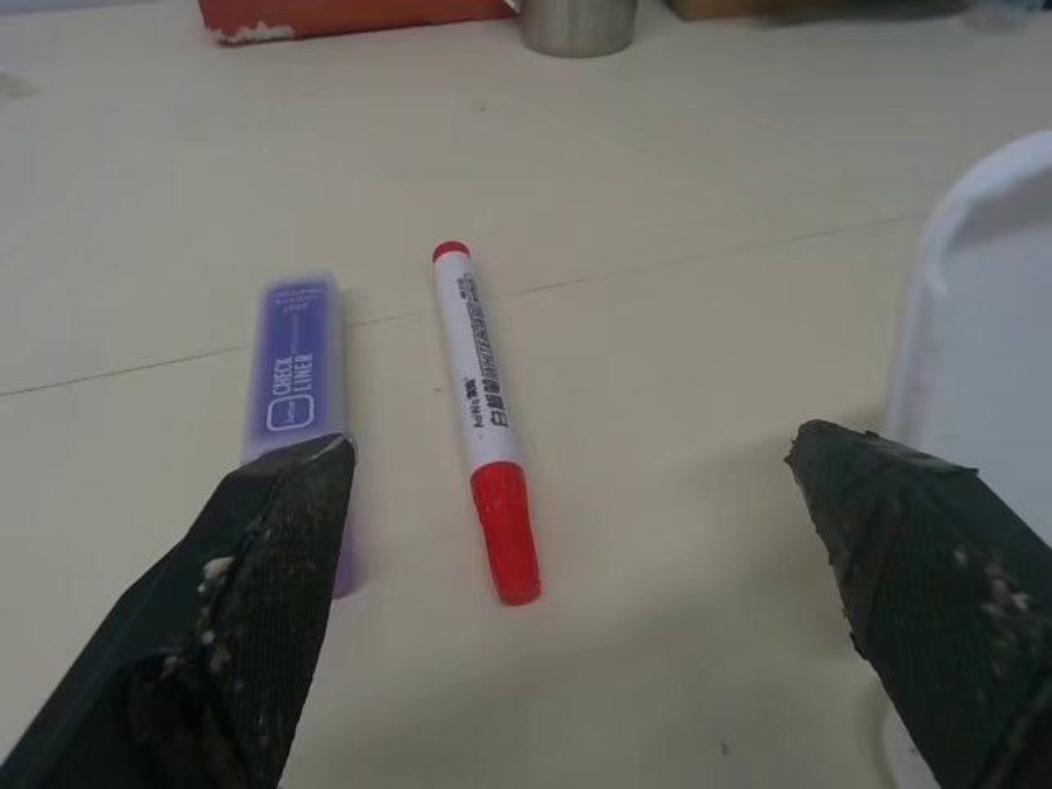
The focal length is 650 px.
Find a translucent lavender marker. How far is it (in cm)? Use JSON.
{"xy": [298, 352], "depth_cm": 21.1}
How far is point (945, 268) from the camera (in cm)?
9.5
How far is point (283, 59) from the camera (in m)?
0.431
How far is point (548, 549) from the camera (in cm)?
17.1
